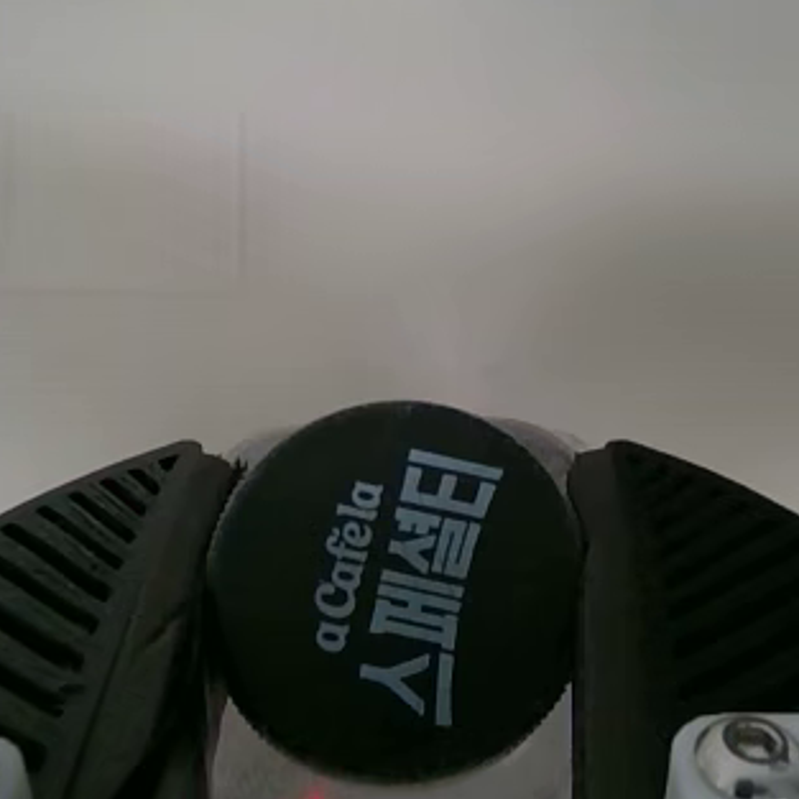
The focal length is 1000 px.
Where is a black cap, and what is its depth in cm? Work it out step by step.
Location: (396, 557)
Endpoints: (394, 404), (394, 779)
Size in the image = 779 - 404 = 375 px
Real size ≈ 3.8 cm
Depth = focal length * real size / size in the image = 1000 * 3.8 / 375 = 10.1 cm
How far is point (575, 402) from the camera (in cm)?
29.0
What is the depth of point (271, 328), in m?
0.28
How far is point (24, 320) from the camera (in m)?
0.26
